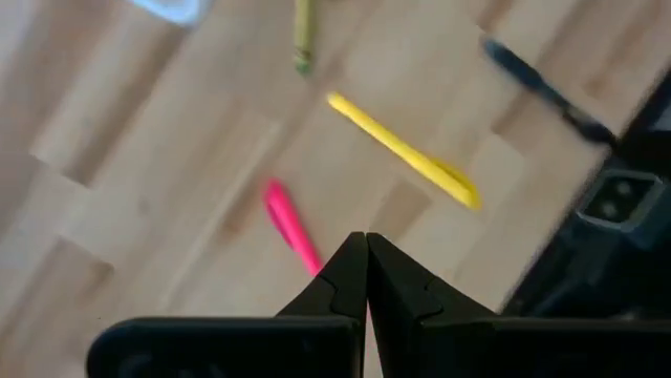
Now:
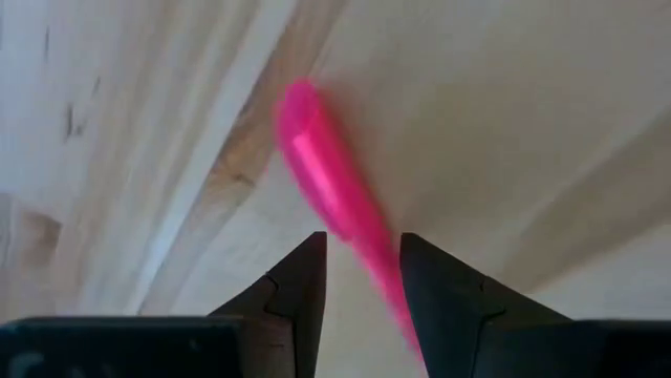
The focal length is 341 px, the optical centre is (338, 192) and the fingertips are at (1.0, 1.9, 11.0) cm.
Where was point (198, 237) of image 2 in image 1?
[209, 259]
